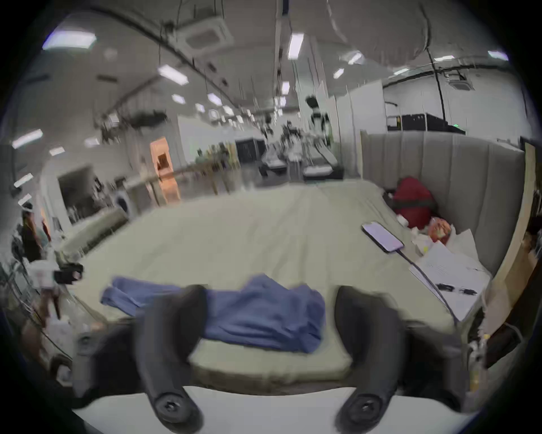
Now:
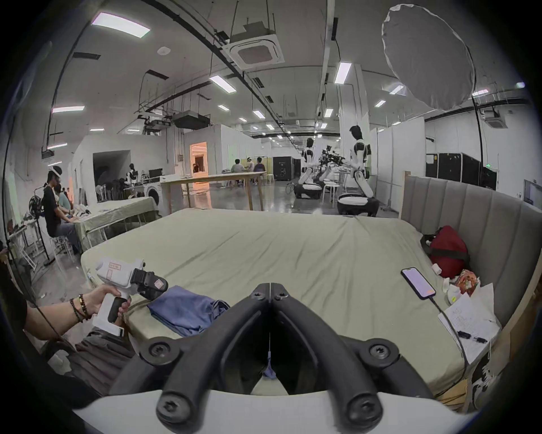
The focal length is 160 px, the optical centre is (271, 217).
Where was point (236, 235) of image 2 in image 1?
[196, 222]
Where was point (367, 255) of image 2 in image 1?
[324, 217]
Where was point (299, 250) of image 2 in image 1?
[254, 224]
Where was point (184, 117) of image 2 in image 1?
[140, 117]
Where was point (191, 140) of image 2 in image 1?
[150, 139]
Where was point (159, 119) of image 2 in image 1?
[116, 126]
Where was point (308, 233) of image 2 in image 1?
[264, 207]
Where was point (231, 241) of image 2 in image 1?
[191, 229]
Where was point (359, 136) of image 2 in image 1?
[315, 105]
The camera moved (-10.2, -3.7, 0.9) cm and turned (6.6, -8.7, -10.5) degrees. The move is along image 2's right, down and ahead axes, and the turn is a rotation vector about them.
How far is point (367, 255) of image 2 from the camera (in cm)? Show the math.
Match in image 1: (324, 217)
Lens distortion: too large to triangulate
Depth by eye: about 58.8 cm
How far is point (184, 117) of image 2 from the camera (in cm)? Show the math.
Match in image 1: (140, 117)
Lens distortion: too large to triangulate
Depth by eye: about 523.3 cm
